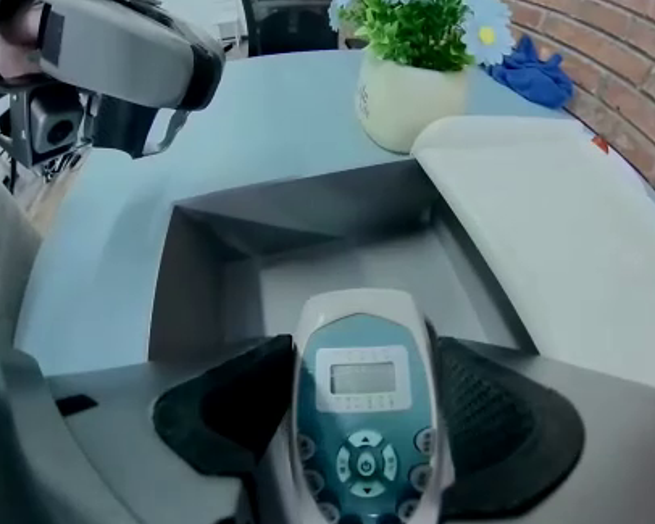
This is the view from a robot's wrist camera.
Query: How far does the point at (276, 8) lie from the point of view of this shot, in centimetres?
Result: 73.6 centimetres, roughly.
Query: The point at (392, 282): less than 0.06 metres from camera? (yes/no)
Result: no
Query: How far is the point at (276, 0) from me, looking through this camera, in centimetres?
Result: It's roughly 70.8 centimetres from the lens.
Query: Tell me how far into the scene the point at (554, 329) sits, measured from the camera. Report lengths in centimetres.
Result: 5.5 centimetres.
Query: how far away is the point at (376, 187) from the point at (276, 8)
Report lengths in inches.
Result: The distance is about 49.6 inches.
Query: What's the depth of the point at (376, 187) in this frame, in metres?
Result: Its depth is about 0.118 metres.
